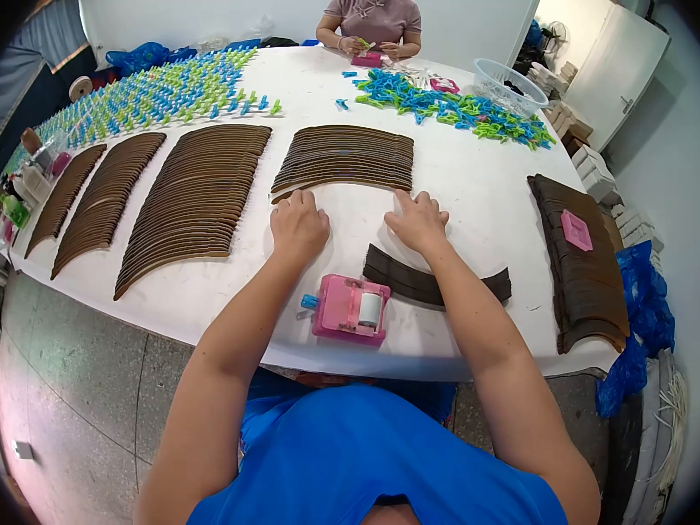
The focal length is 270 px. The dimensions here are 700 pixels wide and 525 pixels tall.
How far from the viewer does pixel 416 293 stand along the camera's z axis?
0.459 m

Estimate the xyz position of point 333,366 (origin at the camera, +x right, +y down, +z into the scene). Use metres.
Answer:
(-0.030, 0.188, 0.461)

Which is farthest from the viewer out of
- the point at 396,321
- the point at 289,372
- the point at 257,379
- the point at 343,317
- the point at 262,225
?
the point at 289,372

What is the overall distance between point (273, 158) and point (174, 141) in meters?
0.334

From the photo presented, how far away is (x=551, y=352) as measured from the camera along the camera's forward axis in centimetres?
42.6

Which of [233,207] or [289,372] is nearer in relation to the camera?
[233,207]

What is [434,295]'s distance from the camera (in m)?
0.462

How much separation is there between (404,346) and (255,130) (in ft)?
1.999

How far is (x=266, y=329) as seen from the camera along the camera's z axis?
357 millimetres

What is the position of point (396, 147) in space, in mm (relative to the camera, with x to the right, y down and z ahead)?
(114, -282, 606)

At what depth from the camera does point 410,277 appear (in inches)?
18.33

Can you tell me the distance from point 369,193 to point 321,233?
0.159 metres

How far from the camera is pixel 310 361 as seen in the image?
1.503 ft

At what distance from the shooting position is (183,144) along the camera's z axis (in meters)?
0.573

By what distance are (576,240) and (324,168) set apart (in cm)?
63.9

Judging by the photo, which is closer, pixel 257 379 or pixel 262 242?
pixel 262 242

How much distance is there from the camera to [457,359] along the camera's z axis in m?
0.434

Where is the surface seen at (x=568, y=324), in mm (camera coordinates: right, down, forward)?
(461, 129, 414)

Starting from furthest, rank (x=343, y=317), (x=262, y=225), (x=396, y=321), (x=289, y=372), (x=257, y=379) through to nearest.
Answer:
(x=289, y=372) → (x=257, y=379) → (x=262, y=225) → (x=396, y=321) → (x=343, y=317)

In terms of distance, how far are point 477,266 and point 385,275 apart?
0.648 ft

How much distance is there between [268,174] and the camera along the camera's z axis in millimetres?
548

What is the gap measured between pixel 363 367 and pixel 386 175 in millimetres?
402
